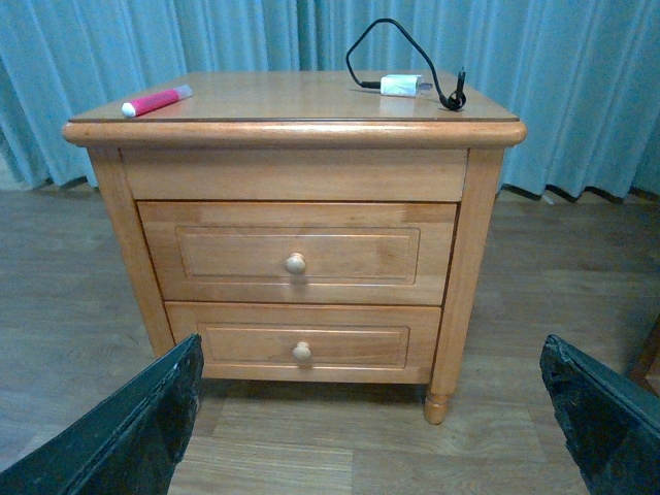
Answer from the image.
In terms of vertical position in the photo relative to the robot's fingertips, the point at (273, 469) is further down.
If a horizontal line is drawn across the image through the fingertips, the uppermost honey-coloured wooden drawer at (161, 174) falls above it.
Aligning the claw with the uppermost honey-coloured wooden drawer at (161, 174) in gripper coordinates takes 8in to the left and 3in down.
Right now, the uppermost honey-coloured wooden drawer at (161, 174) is 17in from the gripper tips.
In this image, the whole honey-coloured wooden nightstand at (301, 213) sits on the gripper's left.
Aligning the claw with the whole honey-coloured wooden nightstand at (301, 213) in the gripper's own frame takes 2in to the left and 5in down.
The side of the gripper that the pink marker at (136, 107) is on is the left.
